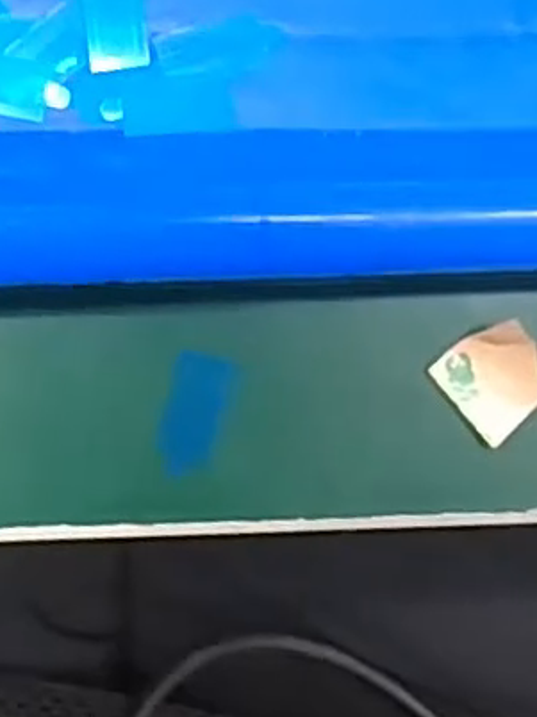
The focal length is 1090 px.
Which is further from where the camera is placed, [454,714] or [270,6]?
[454,714]

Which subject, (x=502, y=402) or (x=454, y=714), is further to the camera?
(x=454, y=714)

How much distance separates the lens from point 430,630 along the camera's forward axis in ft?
1.054

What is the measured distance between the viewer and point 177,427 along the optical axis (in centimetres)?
15.7

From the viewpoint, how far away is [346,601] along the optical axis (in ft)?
1.049

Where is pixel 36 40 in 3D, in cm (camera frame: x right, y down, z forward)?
(-3.1, -4.3, 14.3)

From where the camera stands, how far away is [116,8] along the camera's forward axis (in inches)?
5.70

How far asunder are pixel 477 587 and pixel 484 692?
0.029 m

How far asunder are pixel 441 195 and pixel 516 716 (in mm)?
217

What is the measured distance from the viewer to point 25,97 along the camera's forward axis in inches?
5.60

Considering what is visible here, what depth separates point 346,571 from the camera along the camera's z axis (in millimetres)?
321

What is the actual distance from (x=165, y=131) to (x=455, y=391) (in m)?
0.058

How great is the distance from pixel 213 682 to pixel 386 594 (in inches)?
2.17

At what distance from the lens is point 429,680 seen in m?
0.320

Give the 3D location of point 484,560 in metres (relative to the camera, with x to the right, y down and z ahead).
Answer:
(0.061, 0.058, 0.324)

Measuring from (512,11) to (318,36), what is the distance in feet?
0.095

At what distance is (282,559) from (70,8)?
0.208 meters

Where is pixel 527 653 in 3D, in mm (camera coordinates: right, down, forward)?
(73, 83, 323)

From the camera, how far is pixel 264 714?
312mm

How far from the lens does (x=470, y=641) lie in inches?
12.67
